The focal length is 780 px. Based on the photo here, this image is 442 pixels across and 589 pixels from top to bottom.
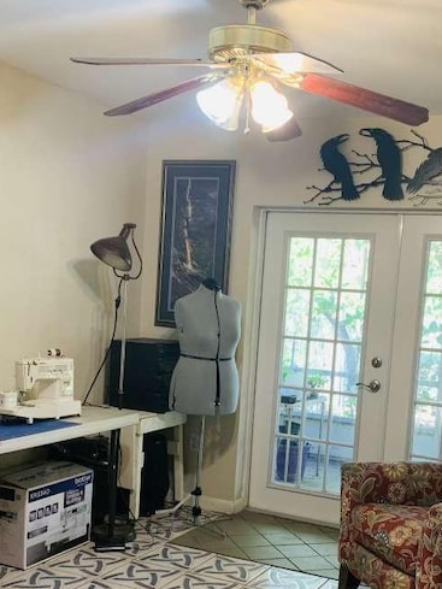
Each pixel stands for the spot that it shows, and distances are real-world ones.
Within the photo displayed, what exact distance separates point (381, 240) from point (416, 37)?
151cm

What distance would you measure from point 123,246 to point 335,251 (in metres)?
1.21

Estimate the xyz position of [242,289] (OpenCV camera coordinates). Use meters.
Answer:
(0.13, -0.02, 4.65)

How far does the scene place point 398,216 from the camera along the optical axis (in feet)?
14.2

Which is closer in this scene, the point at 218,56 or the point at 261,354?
the point at 218,56

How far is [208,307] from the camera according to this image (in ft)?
14.2

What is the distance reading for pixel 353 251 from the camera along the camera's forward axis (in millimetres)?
4466

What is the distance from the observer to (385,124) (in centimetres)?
423

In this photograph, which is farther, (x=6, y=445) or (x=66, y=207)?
(x=66, y=207)

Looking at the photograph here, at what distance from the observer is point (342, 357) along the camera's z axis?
450 cm

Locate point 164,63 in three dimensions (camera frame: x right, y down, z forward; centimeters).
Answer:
(-17, -72, 256)

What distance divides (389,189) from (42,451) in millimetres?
2406

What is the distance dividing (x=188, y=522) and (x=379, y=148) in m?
2.37

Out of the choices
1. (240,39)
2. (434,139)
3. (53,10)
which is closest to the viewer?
(240,39)

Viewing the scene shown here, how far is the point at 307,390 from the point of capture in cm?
462

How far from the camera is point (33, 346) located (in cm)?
424

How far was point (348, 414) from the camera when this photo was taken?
14.7 ft

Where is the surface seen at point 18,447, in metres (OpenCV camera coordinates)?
(-0.89, 0.67, 3.42)

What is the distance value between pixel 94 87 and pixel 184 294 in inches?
50.7

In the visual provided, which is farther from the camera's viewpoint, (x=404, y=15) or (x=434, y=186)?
(x=434, y=186)

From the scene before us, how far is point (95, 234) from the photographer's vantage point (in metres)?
4.63

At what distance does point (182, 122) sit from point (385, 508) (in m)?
2.62

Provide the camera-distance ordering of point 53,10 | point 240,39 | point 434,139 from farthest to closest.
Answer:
point 434,139
point 53,10
point 240,39
